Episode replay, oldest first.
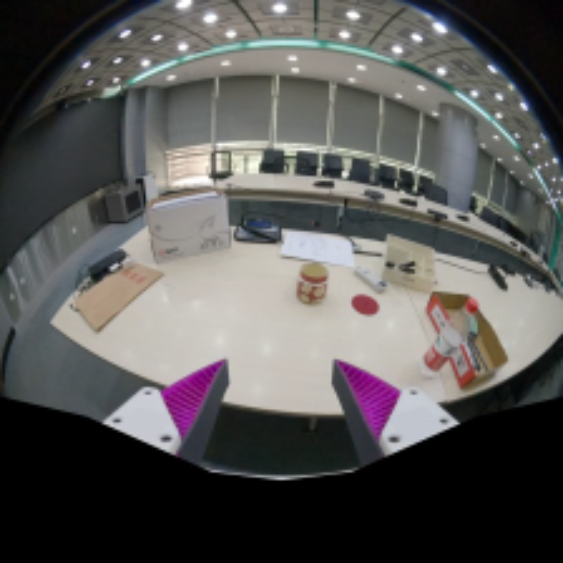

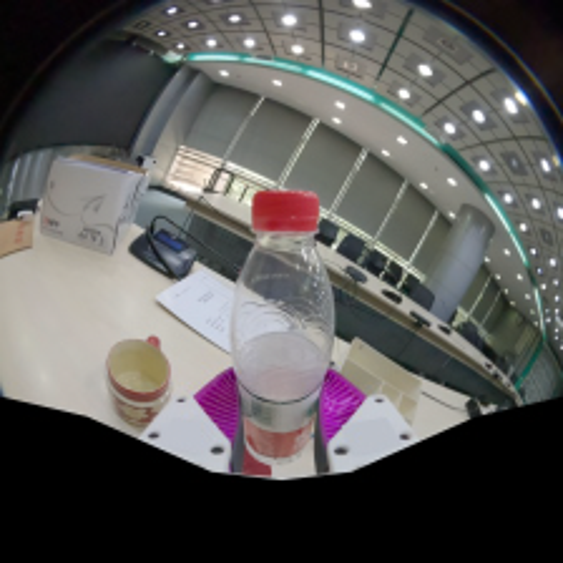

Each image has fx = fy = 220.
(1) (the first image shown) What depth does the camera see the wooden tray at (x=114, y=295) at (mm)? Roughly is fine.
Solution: 588 millimeters
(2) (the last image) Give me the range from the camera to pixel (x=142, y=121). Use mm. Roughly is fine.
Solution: 2606 millimeters
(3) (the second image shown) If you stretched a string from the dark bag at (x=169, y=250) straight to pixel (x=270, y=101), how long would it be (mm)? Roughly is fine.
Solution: 5089 millimeters
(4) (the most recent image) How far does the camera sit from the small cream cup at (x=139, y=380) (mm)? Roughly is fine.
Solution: 176 millimeters
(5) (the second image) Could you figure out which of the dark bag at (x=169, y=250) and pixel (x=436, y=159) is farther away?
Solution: pixel (x=436, y=159)
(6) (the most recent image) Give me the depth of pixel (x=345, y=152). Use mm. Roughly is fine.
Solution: 4270 millimeters
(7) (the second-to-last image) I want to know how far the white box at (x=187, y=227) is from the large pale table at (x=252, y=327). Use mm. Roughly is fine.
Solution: 463 millimeters
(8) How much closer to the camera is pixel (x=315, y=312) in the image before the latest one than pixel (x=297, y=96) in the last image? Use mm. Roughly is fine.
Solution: 2491 millimeters
